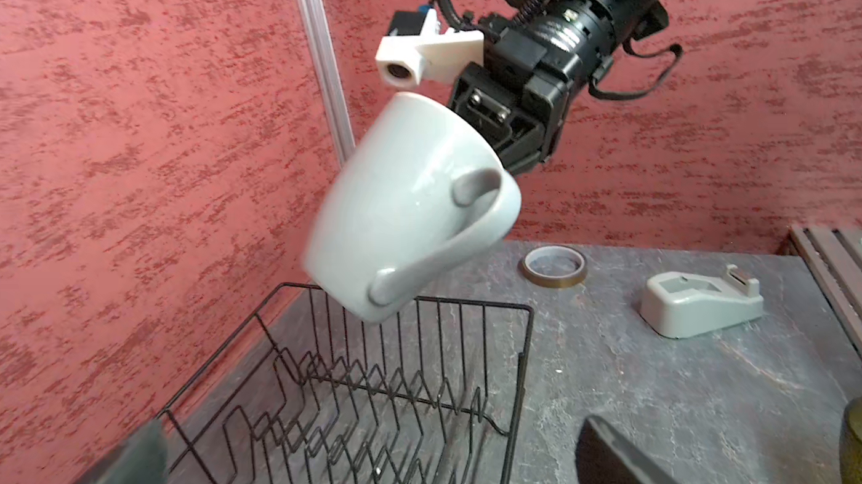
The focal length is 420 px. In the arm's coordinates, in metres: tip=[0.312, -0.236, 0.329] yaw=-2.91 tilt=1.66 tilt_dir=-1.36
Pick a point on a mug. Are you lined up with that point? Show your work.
Mug: at (421, 203)
Going straight down, the gripper lands: below the picture
Offset right in the picture ≈ 0.028 m
Offset up in the picture ≈ 0.116 m
Picture right, in the arm's axes = (cos(yaw), sin(yaw)) = (cos(-2.91), sin(-2.91)) = (-0.973, -0.230)
Picture up, in the arm's axes = (-sin(yaw), cos(yaw)) = (0.230, -0.973)
Move = offset right * picture right + offset up * picture up = 0.028 * (-0.973, -0.230) + 0.116 * (0.230, -0.973) = (-0.001, -0.119) m
Target = tip + move = (0.312, -0.236) + (-0.001, -0.119) = (0.311, -0.355) m
Distance to move = sqrt((-0.001)^2 + (-0.119)^2) = 0.119 m
Lined up (within 0.02 m)? 0.119 >= 0.02, so no
